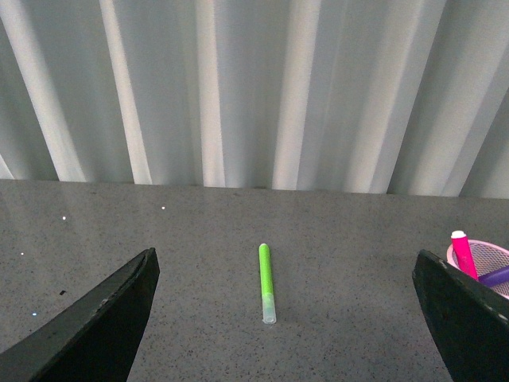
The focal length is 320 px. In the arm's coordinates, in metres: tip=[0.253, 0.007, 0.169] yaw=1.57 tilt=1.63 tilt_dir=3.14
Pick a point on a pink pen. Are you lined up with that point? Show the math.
Pink pen: at (458, 238)
Going straight down, the gripper lands: below the picture
Offset right in the picture ≈ 0.226 m
Offset up in the picture ≈ 0.213 m
Picture right, in the arm's axes = (cos(yaw), sin(yaw)) = (cos(1.57), sin(1.57)) = (0.001, 1.000)
Picture up, in the arm's axes = (-sin(yaw), cos(yaw)) = (-1.000, 0.001)
Move = offset right × picture right + offset up × picture up = 0.226 × (0.001, 1.000) + 0.213 × (-1.000, 0.001) = (-0.213, 0.226) m
New position = tip + move = (0.253, 0.007) + (-0.213, 0.226) = (0.040, 0.233) m
Distance to move = √((-0.213)² + 0.226²) = 0.311 m
Lined up (within 0.02 m)? 0.311 ≥ 0.02, so no
